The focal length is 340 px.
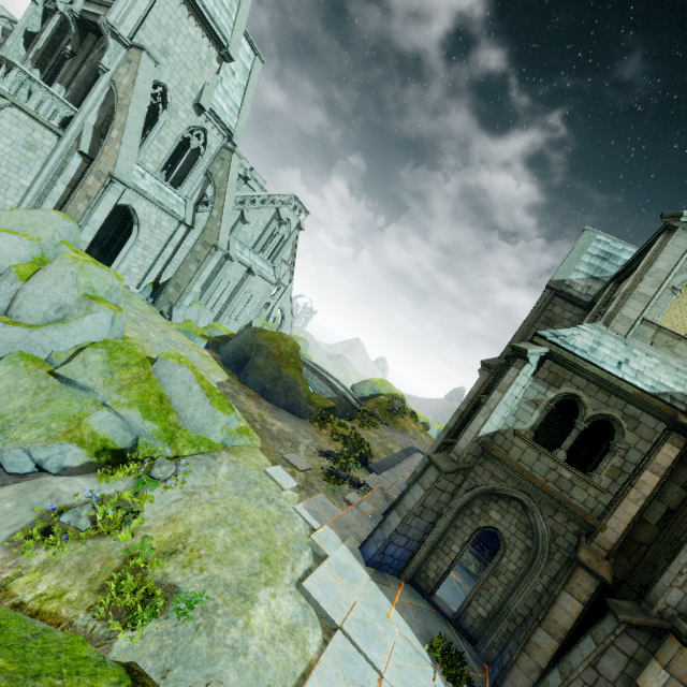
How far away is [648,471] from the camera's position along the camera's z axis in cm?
880

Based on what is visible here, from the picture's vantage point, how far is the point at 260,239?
31.4m

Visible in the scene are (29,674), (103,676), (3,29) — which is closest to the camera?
(29,674)

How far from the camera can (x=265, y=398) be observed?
1950 centimetres

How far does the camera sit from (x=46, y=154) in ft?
56.9

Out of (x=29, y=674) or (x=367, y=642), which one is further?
(x=367, y=642)

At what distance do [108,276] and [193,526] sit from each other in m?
10.0

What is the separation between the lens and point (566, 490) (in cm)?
948

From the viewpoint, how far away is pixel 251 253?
31359 mm

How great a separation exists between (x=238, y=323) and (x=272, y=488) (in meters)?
25.6

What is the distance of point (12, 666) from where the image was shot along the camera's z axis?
2820 mm

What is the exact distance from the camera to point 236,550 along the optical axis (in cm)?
797

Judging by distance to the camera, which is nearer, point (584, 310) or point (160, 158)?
point (584, 310)

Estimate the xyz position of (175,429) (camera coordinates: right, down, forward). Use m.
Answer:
(-5.64, 2.90, 11.53)

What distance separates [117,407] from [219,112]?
20.3 meters

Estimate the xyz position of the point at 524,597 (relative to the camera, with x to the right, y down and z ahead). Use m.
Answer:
(4.92, 6.91, 9.34)

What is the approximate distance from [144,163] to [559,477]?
25606 millimetres

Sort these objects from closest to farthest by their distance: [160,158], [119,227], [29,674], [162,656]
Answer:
1. [29,674]
2. [162,656]
3. [160,158]
4. [119,227]

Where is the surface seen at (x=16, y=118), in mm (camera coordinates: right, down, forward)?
(-15121, -10403, 15891)

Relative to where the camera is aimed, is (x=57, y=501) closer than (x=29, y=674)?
No

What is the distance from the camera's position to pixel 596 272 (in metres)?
19.8

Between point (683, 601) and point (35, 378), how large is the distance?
17694mm

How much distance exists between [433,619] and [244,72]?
31.4 m
